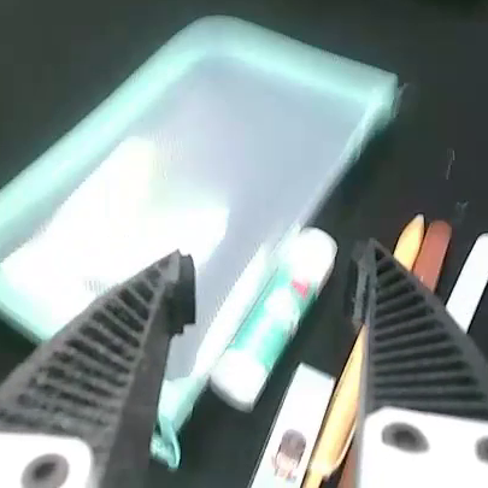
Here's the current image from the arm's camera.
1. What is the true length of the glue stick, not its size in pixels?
9.5 centimetres
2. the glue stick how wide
2.1 centimetres
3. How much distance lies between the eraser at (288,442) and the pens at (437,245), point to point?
12.3 centimetres
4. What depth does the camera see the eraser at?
21.6 centimetres
